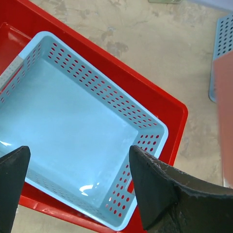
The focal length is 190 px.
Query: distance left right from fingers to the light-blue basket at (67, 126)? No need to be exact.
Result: 35mm left
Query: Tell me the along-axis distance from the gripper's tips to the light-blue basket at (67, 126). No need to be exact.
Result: 167mm
